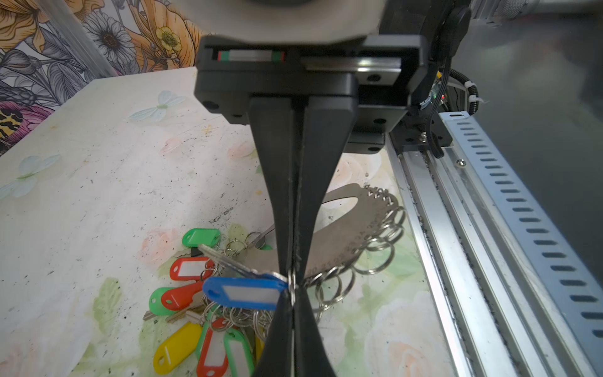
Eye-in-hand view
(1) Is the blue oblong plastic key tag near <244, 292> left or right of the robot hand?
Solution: Left, as far as I can tell.
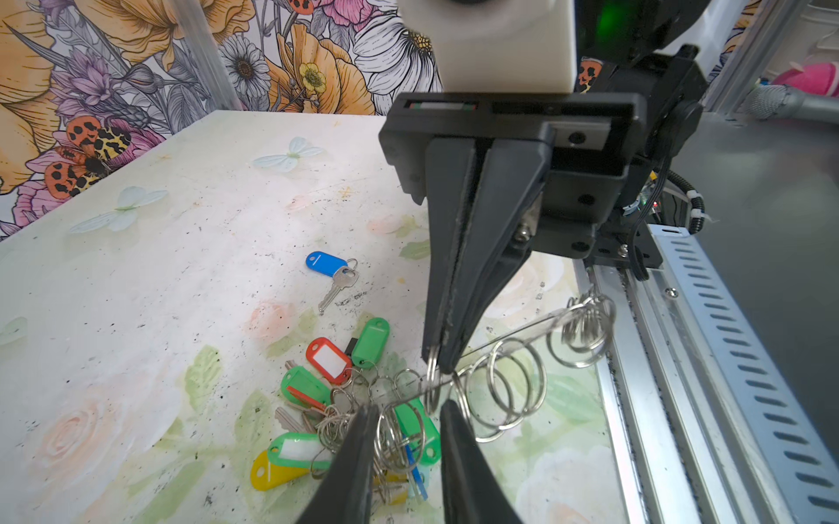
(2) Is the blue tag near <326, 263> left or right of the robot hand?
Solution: Left, as far as I can tell.
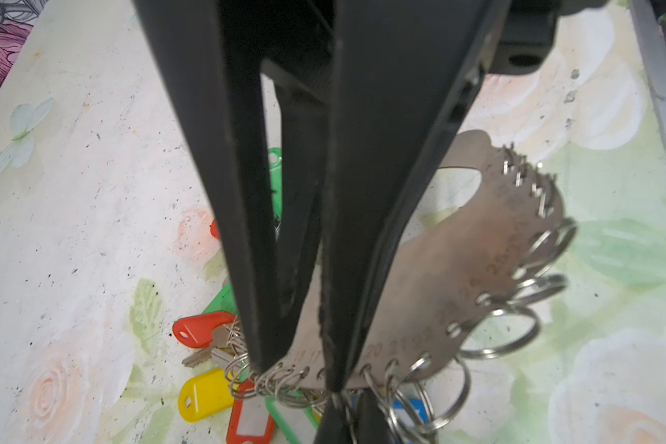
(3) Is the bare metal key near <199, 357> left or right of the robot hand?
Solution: Left, as far as I can tell.
